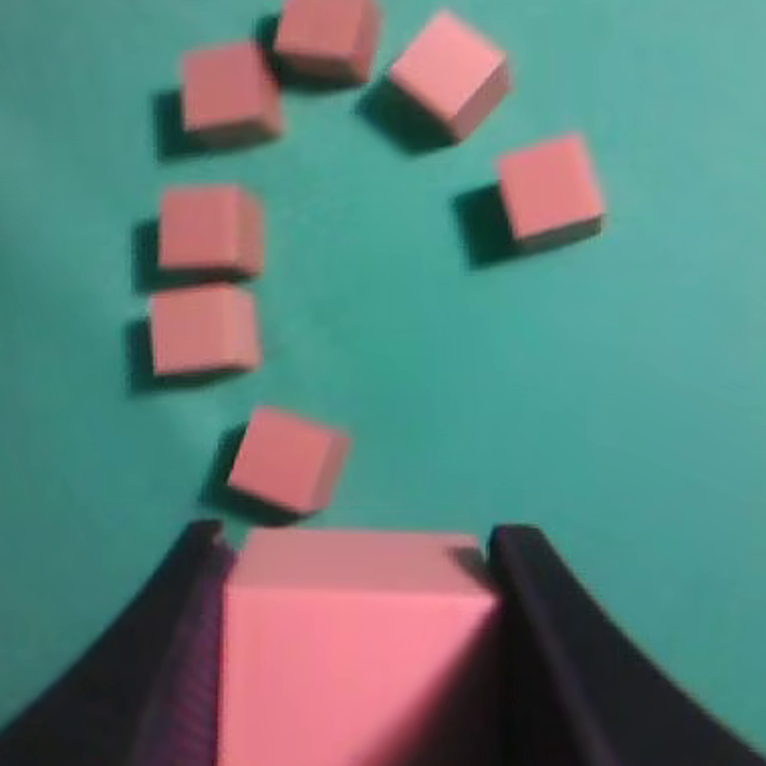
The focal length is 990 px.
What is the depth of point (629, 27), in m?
0.377
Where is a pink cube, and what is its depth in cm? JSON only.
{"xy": [452, 69], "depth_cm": 35.9}
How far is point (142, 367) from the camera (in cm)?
39.8
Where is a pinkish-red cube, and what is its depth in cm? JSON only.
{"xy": [228, 87], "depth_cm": 37.7}
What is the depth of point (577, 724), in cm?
7.7
